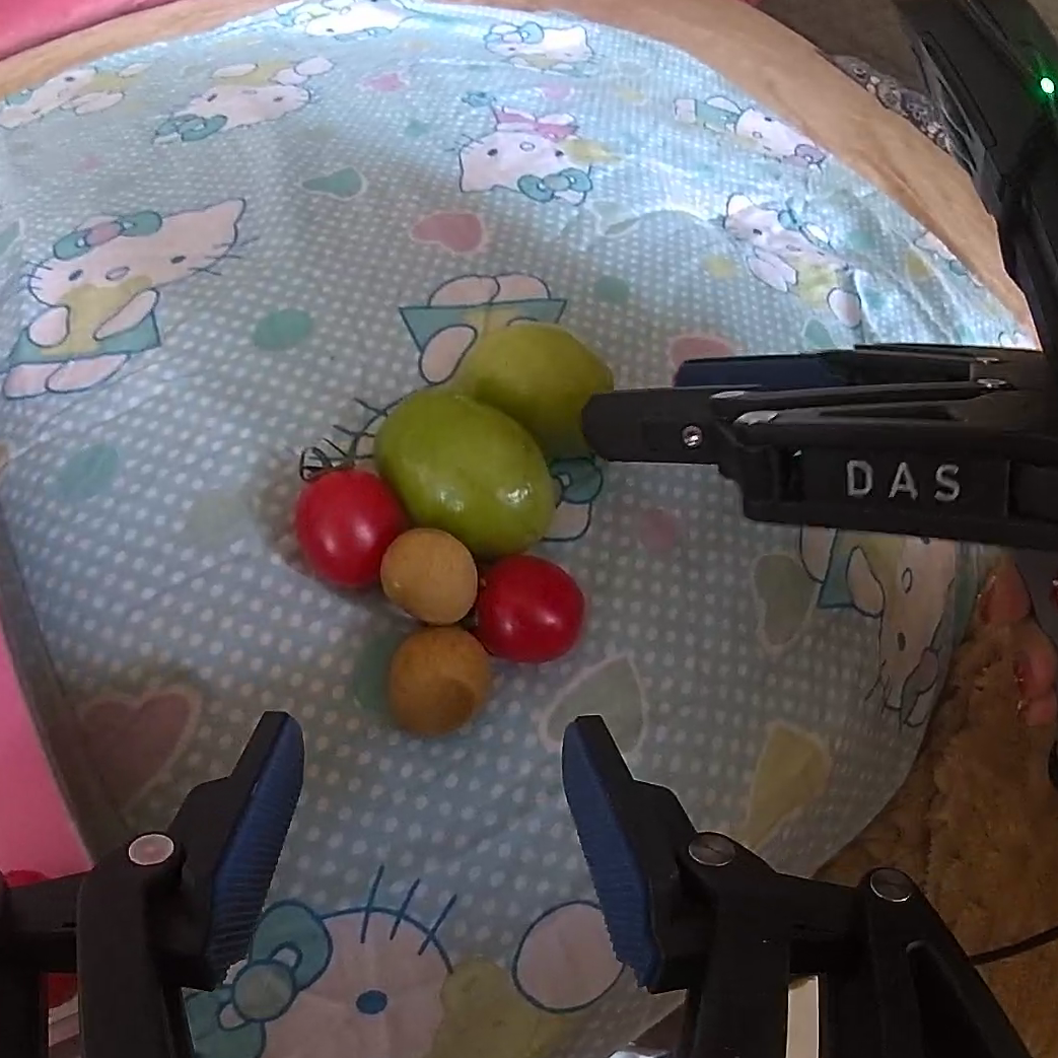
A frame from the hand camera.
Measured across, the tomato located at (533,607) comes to 29 millimetres.
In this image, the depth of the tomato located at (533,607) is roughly 156 millimetres.
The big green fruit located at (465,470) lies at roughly 159 millimetres from the camera.
